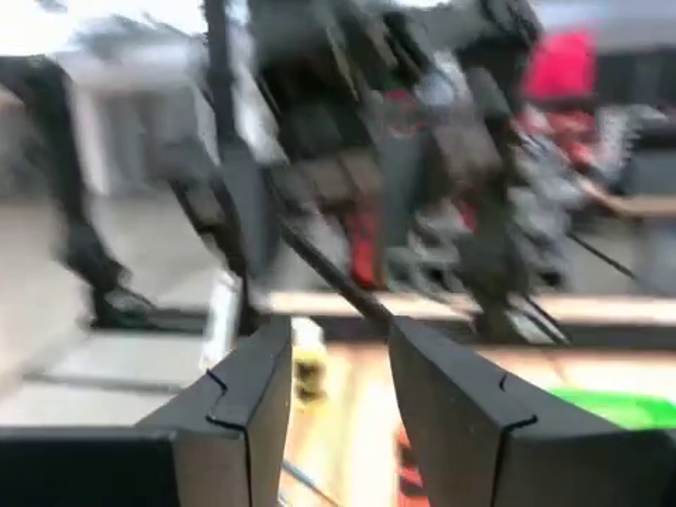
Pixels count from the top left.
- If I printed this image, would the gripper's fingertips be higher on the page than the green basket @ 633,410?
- yes
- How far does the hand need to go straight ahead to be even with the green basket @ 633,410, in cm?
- 24.0cm
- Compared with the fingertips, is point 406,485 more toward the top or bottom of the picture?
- bottom
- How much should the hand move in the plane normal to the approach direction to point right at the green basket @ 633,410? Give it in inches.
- 11.7in right / 8.7in down
